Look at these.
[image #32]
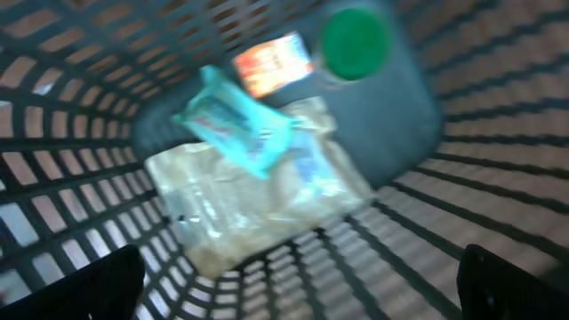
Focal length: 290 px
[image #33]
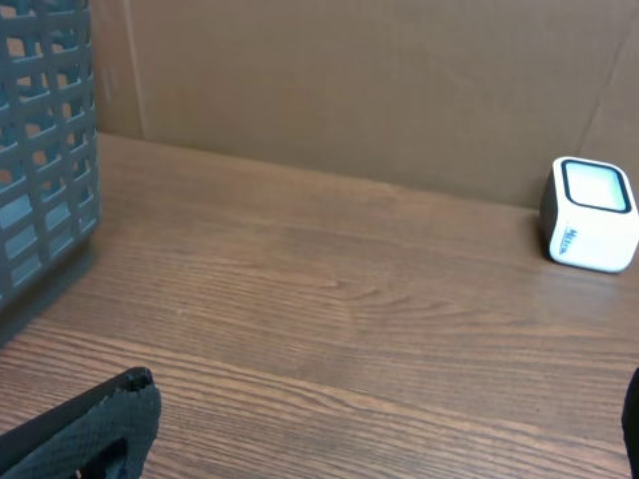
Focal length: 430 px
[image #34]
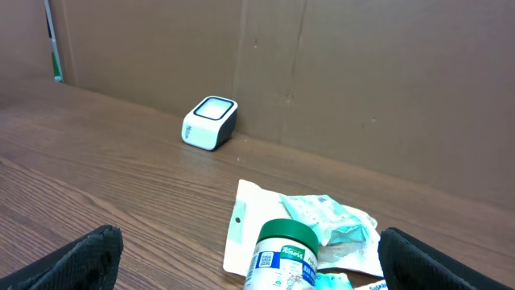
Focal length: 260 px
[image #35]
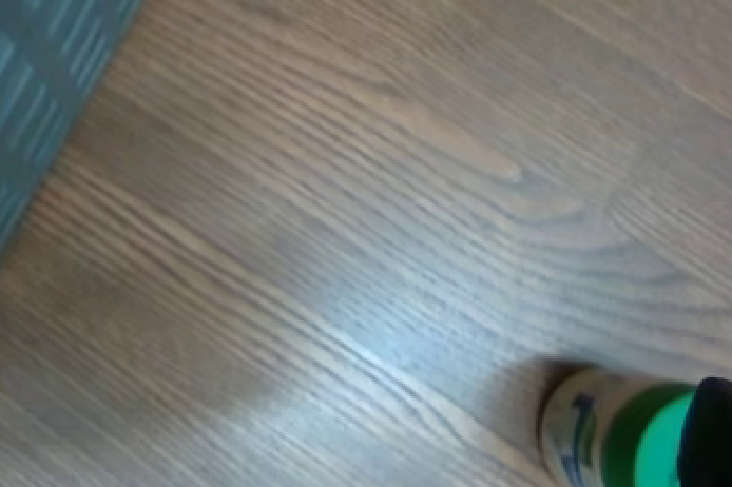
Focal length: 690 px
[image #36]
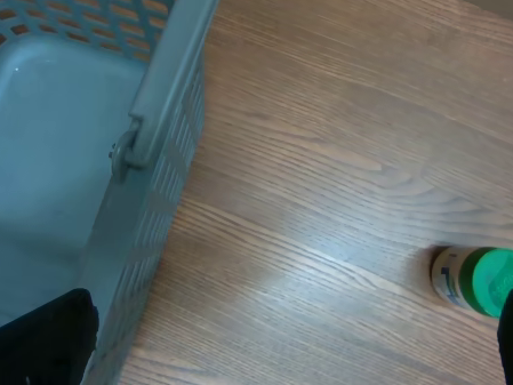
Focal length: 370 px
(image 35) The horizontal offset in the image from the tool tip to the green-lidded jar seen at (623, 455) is 0.132 meters right.
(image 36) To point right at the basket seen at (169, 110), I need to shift 0.043 meters left and 0.032 meters up.
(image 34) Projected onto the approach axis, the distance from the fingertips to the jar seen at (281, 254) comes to 0.107 meters.
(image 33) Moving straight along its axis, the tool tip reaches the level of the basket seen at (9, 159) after 0.178 meters.
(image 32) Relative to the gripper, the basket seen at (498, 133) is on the right.
